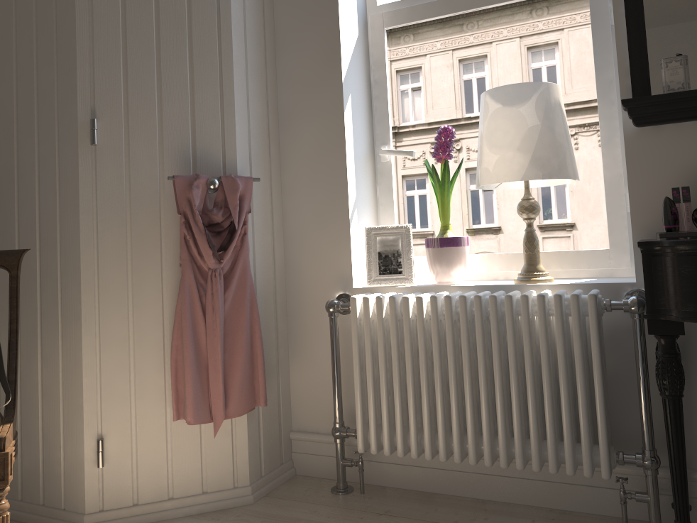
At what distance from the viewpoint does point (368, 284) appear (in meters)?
2.31

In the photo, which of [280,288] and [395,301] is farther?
[280,288]

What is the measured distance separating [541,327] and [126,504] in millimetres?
1419

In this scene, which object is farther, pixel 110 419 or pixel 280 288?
pixel 280 288

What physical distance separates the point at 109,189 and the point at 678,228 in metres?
1.74

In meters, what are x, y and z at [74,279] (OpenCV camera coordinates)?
(-0.89, 0.06, 2.04)

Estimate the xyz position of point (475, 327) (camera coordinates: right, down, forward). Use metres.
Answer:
(0.41, 0.21, 2.05)

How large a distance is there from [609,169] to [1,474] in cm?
198

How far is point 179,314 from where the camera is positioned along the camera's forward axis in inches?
81.6

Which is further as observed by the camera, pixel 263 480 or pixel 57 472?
pixel 263 480

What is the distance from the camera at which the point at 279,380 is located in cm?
241

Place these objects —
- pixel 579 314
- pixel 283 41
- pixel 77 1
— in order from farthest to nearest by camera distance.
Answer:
pixel 283 41
pixel 77 1
pixel 579 314

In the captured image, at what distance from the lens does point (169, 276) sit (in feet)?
6.95

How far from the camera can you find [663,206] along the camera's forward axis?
5.73 feet

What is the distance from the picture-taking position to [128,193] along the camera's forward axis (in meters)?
2.08

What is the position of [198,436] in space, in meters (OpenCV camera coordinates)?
(-0.50, 0.58, 2.16)

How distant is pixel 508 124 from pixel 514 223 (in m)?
0.45

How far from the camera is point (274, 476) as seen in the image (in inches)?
92.0

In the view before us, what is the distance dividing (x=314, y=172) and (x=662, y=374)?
1352 mm

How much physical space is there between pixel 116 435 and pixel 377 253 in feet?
3.48

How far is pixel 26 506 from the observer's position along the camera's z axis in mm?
2159

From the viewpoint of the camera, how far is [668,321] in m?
1.56

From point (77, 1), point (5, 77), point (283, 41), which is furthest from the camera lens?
point (283, 41)
